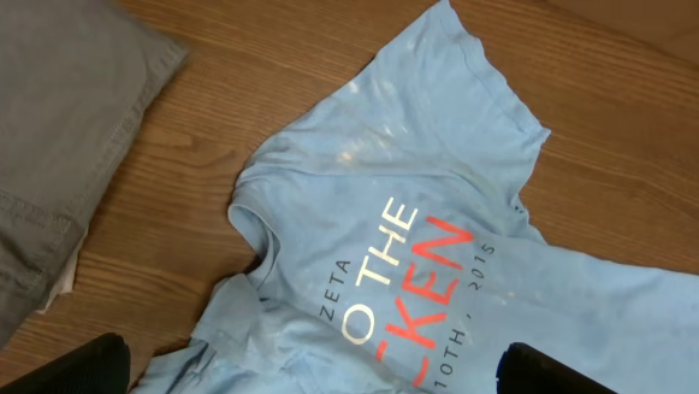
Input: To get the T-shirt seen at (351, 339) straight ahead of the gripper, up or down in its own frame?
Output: down
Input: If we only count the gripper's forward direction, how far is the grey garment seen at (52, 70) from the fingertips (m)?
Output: 0.215
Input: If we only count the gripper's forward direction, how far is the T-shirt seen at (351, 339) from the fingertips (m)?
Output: 0.219
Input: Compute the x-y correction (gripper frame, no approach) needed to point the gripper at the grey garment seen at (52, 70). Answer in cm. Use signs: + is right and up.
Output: (-18.4, +4.6)
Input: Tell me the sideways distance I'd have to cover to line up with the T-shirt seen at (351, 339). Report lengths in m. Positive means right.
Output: +0.034
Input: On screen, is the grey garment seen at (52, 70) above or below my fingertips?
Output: above
